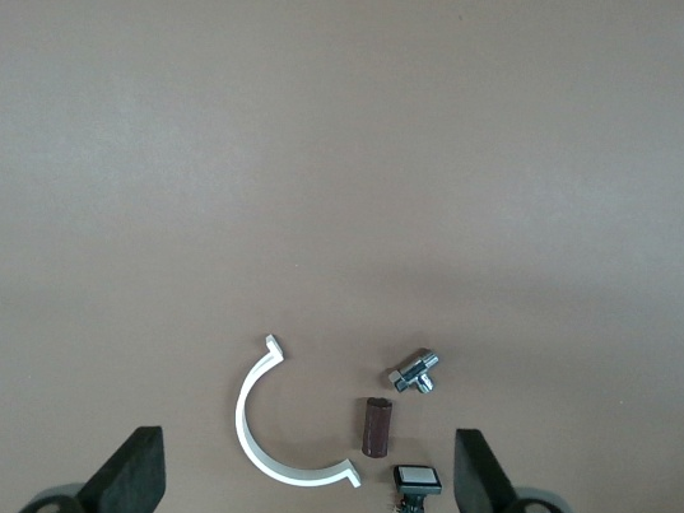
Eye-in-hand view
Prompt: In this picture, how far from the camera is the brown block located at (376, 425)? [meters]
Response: 0.547 meters.

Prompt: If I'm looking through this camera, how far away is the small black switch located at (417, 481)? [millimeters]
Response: 553 millimeters.

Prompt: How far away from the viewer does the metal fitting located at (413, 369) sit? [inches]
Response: 21.7 inches.

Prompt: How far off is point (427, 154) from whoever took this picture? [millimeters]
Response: 546 millimeters.

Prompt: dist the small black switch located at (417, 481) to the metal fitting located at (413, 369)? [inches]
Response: 5.1 inches.

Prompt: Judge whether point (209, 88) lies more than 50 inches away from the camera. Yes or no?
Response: No.

